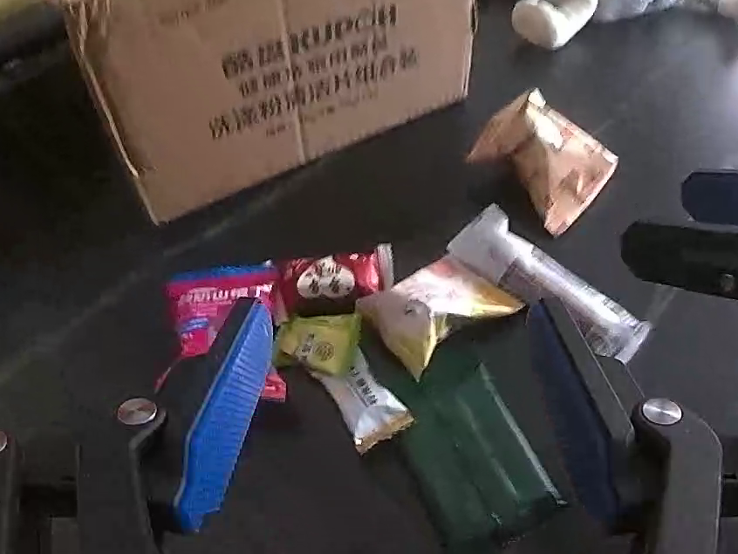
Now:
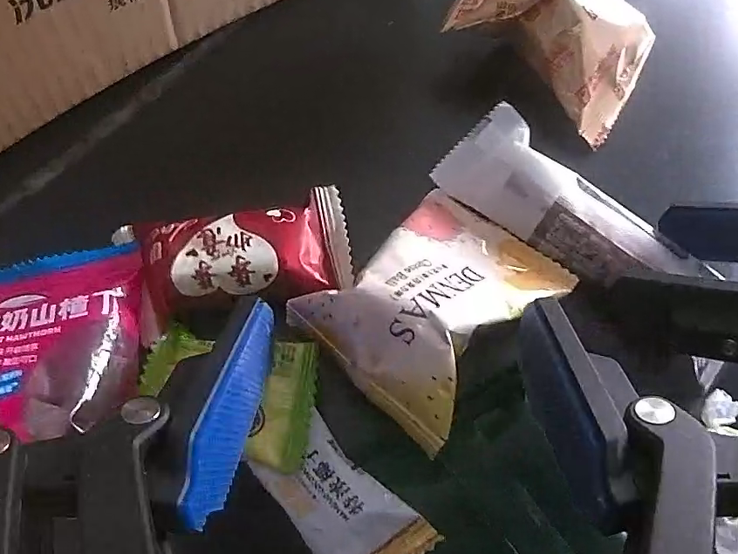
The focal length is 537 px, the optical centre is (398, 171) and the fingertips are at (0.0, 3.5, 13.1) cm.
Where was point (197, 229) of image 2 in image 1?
[312, 262]
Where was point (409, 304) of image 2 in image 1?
[414, 298]
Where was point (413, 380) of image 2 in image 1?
[410, 335]
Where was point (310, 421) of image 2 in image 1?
[356, 355]
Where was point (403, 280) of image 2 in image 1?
[414, 289]
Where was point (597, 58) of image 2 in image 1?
[559, 179]
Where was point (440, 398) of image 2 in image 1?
[423, 345]
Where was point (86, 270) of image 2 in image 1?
[245, 277]
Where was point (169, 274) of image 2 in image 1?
[296, 284]
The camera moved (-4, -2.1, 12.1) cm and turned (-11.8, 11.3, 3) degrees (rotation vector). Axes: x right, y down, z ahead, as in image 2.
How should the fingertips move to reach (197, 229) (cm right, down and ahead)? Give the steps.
In image 1: (312, 262)
Lens distortion: small
With the camera's turn undone = (312, 262) rotated by (11.8, -11.3, -3) degrees = (202, 159)
Shift in y = 159 - 229 = -70 px
Pixels from centre = 159 - 171 = -12 px
Depth = (focal length * move down - pixels from centre * move ahead) / shift = (537 * (-2.1) - (-12) * 12.1) / (-70) = (-1127.7 - (-145.2)) / (-70) = -982.5 / (-70) = 14.0 cm
Right of the camera ~ -5.6 cm
Down from the camera ~ 1.6 cm
From the fingertips = (right, down, depth) - fingertips = (-5.6, 1.6, 14.0) - (0.0, 3.5, 13.1) = (-5.6, -1.9, 0.9) cm
Would the fingertips close on that exact spot? no
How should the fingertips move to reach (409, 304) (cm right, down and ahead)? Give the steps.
In image 1: (414, 298)
Lens distortion: small
With the camera's turn undone = (414, 298) rotated by (11.8, -11.3, -3) degrees = (312, 187)
Shift in y = 187 - 304 = -117 px
Pixels from centre = 187 - 171 = 16 px
Depth = (focal length * move down - pixels from centre * move ahead) / shift = (537 * (-2.1) - 16 * 12.1) / (-117) = (-1127.7 - 193.6) / (-117) = -1321.3 / (-117) = 11.3 cm
Right of the camera = (x - centre x) * depth / focal length = (409 - 398) * 11.3 / 537 = 0.2 cm
Down from the camera = (y - centre y) * depth / focal length = (304 - 171) * 11.3 / 537 = 2.8 cm
From the fingertips = (right, down, depth) - fingertips = (0.2, 2.8, 11.3) - (0.0, 3.5, 13.1) = (0.2, -0.7, -1.8) cm
Would the fingertips close on that exact spot? maybe
